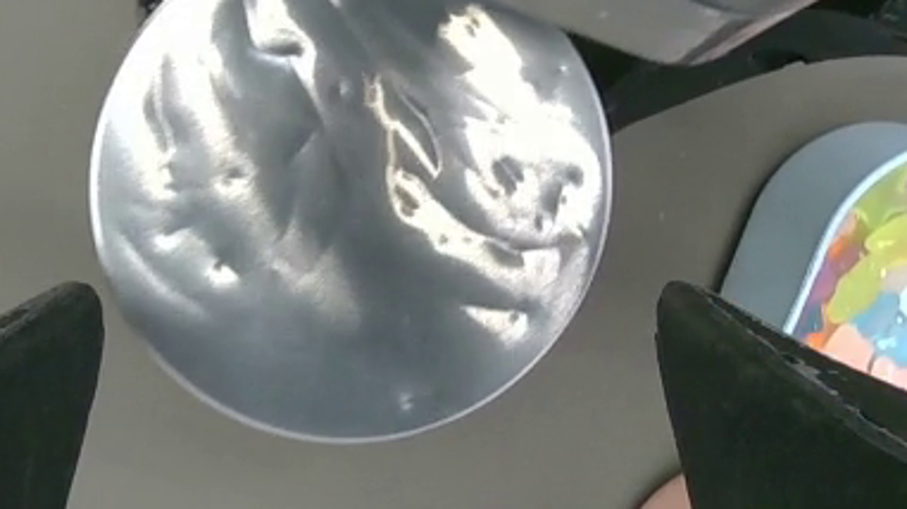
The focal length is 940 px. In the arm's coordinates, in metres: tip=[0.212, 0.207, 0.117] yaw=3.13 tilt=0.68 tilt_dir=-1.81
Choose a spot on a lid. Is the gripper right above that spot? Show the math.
Lid: pixel (348, 193)
Going straight down, the gripper lands at: (376, 315)
Offset right in the picture ≈ -0.004 m
Offset up in the picture ≈ 0.020 m
Picture right, in the arm's axes = (cos(yaw), sin(yaw)) = (cos(3.13), sin(3.13)) = (-1.000, 0.012)
Picture up, in the arm's axes = (-sin(yaw), cos(yaw)) = (-0.012, -1.000)
Move = offset right × picture right + offset up × picture up = -0.004 × (-1.000, 0.012) + 0.020 × (-0.012, -1.000) = (0.004, -0.020) m
Target = tip + move = (0.212, 0.207) + (0.004, -0.020) = (0.216, 0.187) m
Distance to move = √(0.004² + (-0.020)²) = 0.02040 m
Lined up (within 0.02 m)? 0.02040 ≥ 0.02, so no
